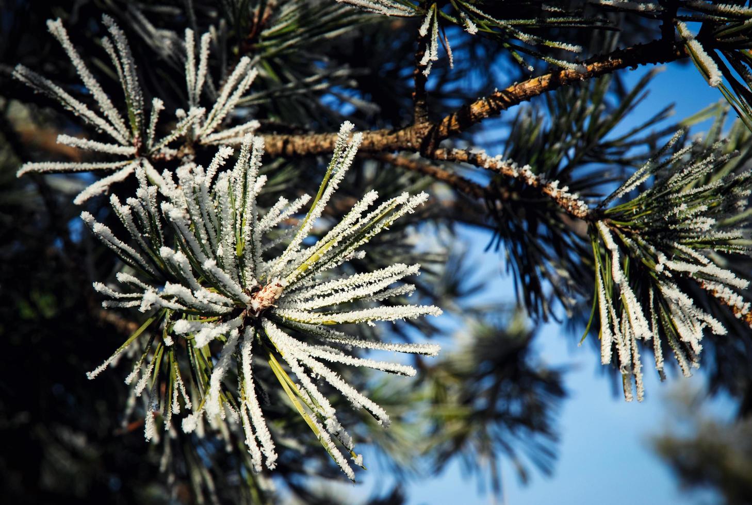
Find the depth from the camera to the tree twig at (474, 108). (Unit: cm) 19.3 cm.
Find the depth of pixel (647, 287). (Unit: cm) 19.8 cm.
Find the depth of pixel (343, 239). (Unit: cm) 16.7 cm.
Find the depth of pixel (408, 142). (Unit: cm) 20.4 cm.
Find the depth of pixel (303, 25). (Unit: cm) 24.8 cm.
